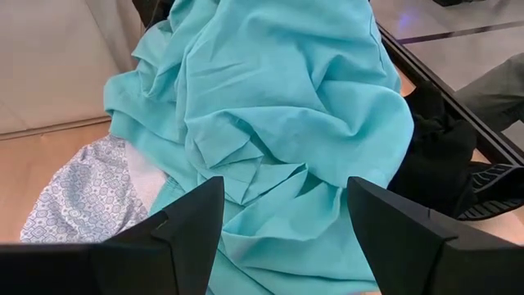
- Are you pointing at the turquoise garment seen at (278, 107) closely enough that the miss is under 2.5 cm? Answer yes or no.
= Yes.
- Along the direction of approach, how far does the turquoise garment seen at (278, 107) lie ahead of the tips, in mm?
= 119
